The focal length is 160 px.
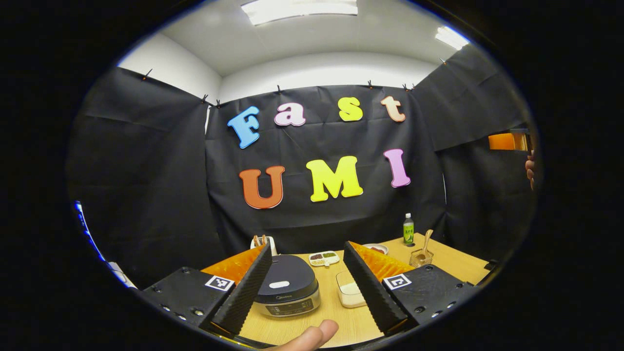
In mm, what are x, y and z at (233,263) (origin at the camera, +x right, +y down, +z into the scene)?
(-59, 75, 92)

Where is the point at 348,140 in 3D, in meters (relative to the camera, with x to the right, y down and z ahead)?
(0.246, -0.272, 0.948)

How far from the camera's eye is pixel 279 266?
0.40 m

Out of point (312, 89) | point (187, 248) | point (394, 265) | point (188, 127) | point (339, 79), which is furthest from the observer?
point (339, 79)

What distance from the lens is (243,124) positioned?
969 mm

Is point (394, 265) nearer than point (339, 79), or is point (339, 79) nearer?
point (394, 265)

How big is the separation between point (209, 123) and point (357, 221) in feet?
4.29

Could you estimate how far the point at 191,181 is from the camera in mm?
768

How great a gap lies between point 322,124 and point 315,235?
2.644ft

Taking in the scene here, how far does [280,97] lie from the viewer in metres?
1.01

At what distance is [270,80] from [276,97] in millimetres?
668

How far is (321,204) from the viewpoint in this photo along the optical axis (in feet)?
2.99

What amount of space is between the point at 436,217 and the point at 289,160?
3.738 ft

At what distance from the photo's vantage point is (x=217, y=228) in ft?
2.86

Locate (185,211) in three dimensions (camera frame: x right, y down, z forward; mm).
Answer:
(-741, 226, 681)

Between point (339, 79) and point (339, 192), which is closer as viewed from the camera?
point (339, 192)

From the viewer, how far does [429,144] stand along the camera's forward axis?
2.972 feet

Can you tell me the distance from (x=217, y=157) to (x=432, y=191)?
1.54 metres

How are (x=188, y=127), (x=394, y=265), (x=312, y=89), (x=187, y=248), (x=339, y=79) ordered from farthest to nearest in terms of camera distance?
(x=339, y=79) → (x=312, y=89) → (x=188, y=127) → (x=187, y=248) → (x=394, y=265)

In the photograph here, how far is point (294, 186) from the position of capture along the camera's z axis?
91.8 cm

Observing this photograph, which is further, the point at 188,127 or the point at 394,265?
the point at 188,127

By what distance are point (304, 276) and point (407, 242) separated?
588 millimetres

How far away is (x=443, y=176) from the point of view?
86.3cm
